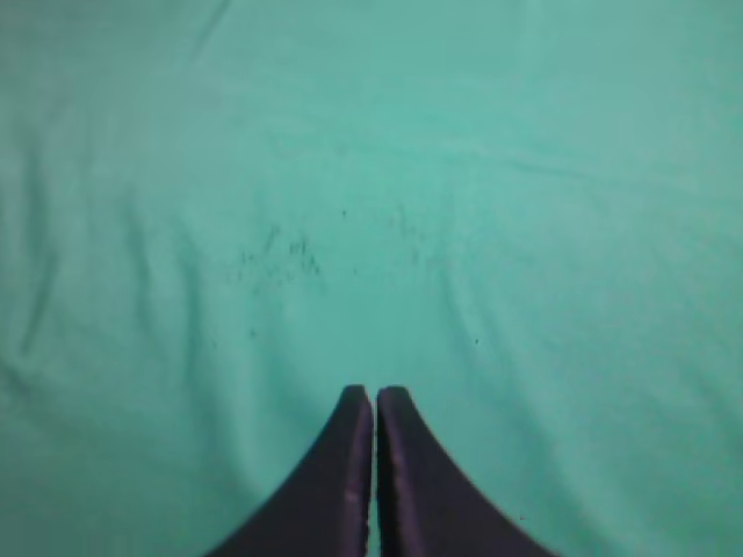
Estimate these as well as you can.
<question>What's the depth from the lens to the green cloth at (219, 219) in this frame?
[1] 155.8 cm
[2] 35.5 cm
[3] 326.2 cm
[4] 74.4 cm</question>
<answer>[2]</answer>
